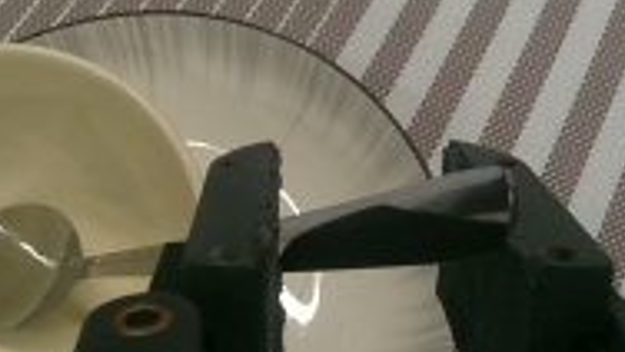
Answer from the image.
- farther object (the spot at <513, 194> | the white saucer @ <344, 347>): the white saucer @ <344, 347>
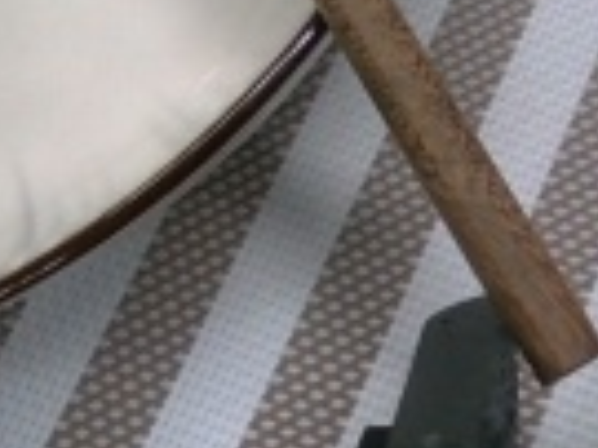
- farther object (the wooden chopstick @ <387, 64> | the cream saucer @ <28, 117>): the cream saucer
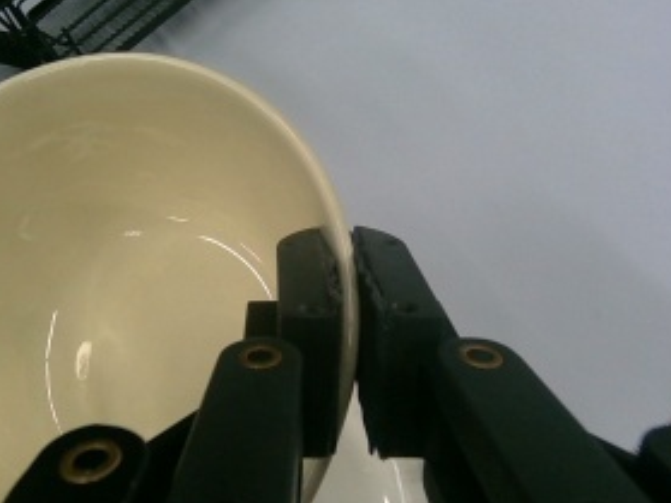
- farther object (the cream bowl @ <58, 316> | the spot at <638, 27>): the spot at <638, 27>
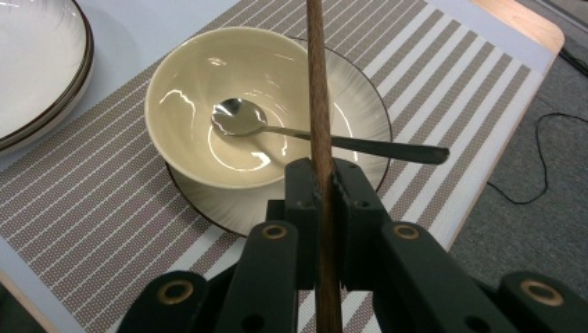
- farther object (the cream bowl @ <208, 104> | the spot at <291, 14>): the spot at <291, 14>
